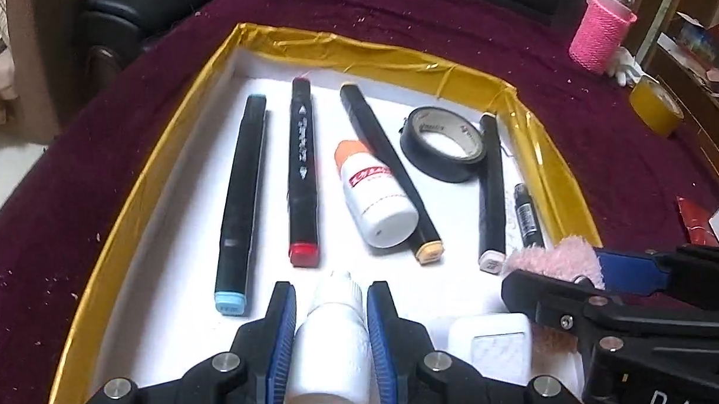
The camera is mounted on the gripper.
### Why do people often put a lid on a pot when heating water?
A lid keeps heat in, so the water boils sooner.

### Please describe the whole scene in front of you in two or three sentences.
A shallow white tray edged with shiny gold tape sits on a dark maroon cloth, holding black markers with coloured ends, a roll of black tape and a small white bottle with an orange cap. My gripper's jaws are around another white bottle at the bottom of the view. Beyond the tray there are a pink textured container and a roll of yellowish tape.

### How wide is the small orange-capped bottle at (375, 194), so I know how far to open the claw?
2.7 centimeters

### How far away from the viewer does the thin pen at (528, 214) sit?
20.2 centimeters

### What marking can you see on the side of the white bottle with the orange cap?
It has a red label with white lettering on it.

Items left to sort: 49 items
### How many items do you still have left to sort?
49 items

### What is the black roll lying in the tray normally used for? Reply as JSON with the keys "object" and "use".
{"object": "roll of black tape", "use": "sticking, wrapping or insulating things"}

